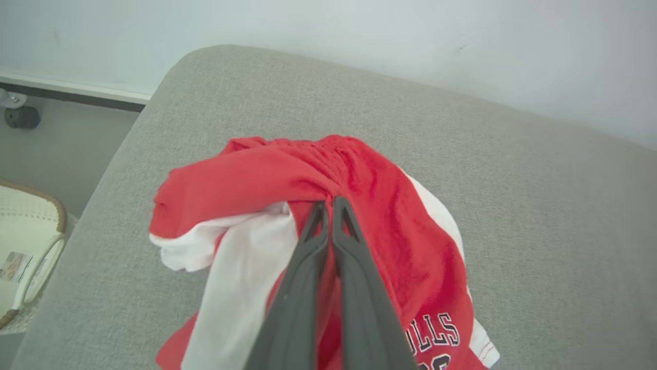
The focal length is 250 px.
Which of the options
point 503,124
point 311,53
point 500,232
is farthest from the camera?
point 311,53

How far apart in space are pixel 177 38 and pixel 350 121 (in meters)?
0.343

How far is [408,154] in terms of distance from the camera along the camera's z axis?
28.0cm

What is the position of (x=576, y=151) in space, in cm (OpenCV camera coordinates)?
(38.7, -6.9, 36.7)

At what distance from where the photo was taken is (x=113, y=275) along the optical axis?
0.178 m

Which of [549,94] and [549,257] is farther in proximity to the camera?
[549,94]

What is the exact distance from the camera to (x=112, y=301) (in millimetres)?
170

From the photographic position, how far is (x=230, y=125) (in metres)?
0.256

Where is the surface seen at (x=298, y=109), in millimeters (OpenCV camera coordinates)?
(-34, -99, 282)

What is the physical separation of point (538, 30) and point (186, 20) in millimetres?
565

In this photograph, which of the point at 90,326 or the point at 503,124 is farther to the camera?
the point at 503,124

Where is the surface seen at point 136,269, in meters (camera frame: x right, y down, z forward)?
(-0.146, 0.056, 0.183)

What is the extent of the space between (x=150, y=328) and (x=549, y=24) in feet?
2.105

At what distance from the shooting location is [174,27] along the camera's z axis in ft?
1.252

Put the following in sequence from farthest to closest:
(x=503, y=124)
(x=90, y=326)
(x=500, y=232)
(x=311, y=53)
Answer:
(x=311, y=53)
(x=503, y=124)
(x=500, y=232)
(x=90, y=326)

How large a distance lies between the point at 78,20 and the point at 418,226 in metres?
0.587

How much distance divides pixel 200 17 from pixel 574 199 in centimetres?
59.5

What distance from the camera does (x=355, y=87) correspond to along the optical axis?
1.049 feet

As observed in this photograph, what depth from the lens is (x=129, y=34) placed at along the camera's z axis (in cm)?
38.8

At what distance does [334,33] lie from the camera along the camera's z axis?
394mm

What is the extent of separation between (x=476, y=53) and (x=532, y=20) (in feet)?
0.287

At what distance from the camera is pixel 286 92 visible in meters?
0.292
